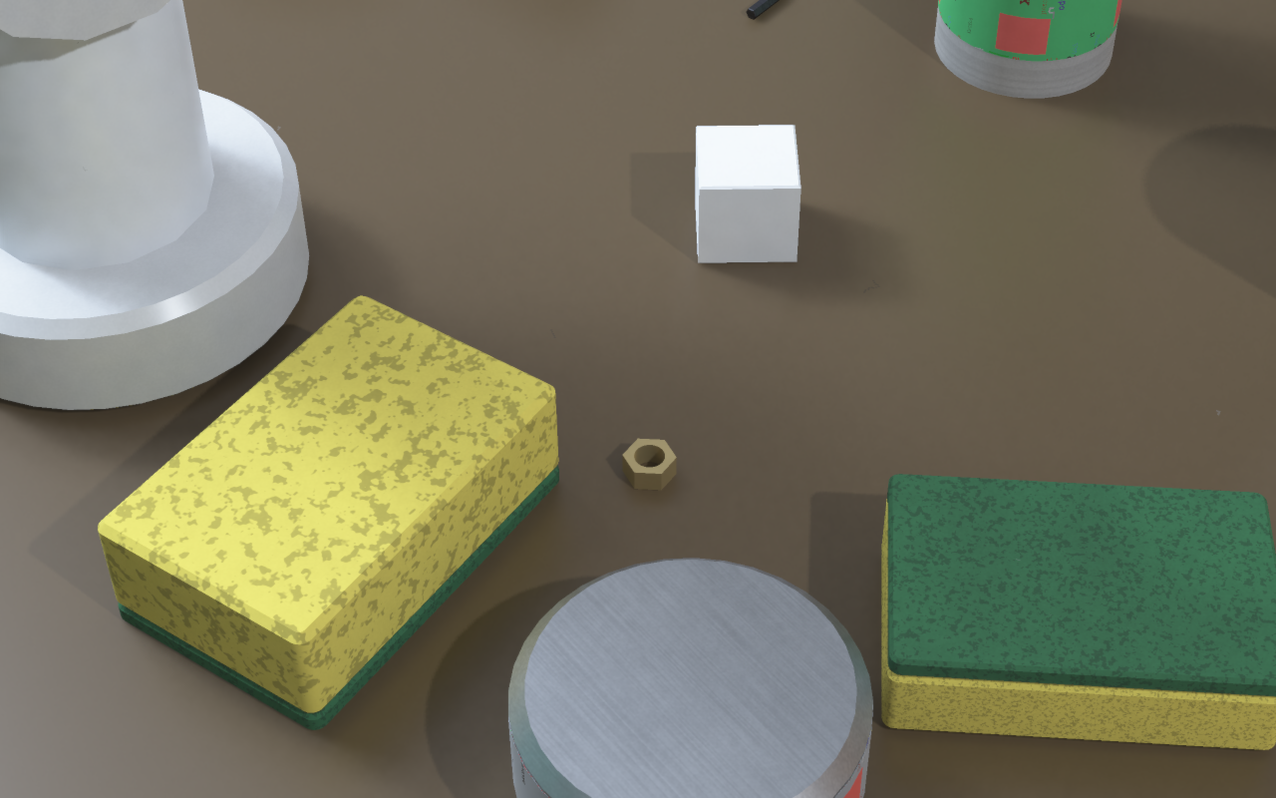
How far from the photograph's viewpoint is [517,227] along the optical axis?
0.683 metres

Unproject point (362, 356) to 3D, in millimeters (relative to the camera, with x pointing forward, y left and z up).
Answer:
(591, 73, 11)

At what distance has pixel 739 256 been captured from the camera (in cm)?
66.9

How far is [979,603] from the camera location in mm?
540

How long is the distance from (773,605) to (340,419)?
0.412 ft

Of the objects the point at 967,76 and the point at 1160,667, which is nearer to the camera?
the point at 1160,667

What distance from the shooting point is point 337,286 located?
2.181 feet

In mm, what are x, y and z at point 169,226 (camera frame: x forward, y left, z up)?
(622, 131, 48)

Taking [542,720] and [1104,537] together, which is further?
[1104,537]

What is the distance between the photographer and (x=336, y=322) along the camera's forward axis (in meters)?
0.600

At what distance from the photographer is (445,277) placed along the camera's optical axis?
66.7 centimetres

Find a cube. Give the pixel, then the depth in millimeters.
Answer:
(747, 194), 652 millimeters

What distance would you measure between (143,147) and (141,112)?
1.1 centimetres

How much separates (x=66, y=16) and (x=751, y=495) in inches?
8.55

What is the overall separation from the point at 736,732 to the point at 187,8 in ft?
1.251

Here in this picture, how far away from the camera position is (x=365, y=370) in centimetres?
58.7

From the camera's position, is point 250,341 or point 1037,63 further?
point 1037,63

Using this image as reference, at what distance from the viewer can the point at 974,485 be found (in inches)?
22.34

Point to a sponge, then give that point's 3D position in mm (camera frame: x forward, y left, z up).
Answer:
(1079, 611), at (538, -107, -52)
